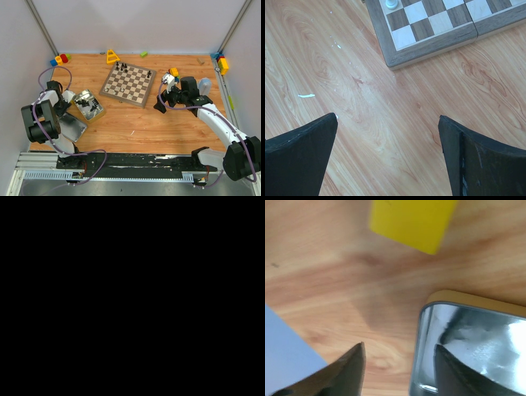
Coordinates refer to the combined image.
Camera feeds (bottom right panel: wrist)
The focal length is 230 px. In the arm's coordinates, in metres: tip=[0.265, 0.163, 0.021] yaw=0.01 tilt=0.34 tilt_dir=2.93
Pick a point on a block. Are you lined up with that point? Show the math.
Block: at (414, 215)
Where the gripper would land: (404, 335)
Error right in the image ≈ 0.009 m
Error up in the image ≈ 0.092 m
Image right, in the arm's axes = (cos(yaw), sin(yaw)) = (cos(0.01), sin(0.01)) = (1.000, 0.010)
Image up, in the arm's axes = (-sin(yaw), cos(yaw)) = (-0.010, 1.000)
Move = error right · image right + error up · image up = 0.009 · (1.000, 0.010) + 0.092 · (-0.010, 1.000) = (0.008, 0.092) m
Target = tip + move = (0.265, 0.163) + (0.008, 0.092) = (0.273, 0.255) m
Distance to move = √(0.008² + 0.092²) = 0.092 m
Lined up (within 0.02 m)? 0.092 ≥ 0.02, so no
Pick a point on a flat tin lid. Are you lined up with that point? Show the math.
Flat tin lid: at (518, 351)
Where the gripper would land: (404, 335)
Error right in the image ≈ 0.068 m
Error up in the image ≈ 0.015 m (measured in the arm's xy plane; from this camera angle, the point appears below the landing spot)
Image right, in the arm's axes = (cos(yaw), sin(yaw)) = (cos(0.01), sin(0.01)) = (1.000, 0.010)
Image up, in the arm's axes = (-sin(yaw), cos(yaw)) = (-0.010, 1.000)
Move = error right · image right + error up · image up = 0.068 · (1.000, 0.010) + 0.015 · (-0.010, 1.000) = (0.068, 0.016) m
Target = tip + move = (0.265, 0.163) + (0.068, 0.016) = (0.333, 0.179) m
Distance to move = √(0.068² + 0.016²) = 0.070 m
Lined up (within 0.02 m)? 0.070 ≥ 0.02, so no
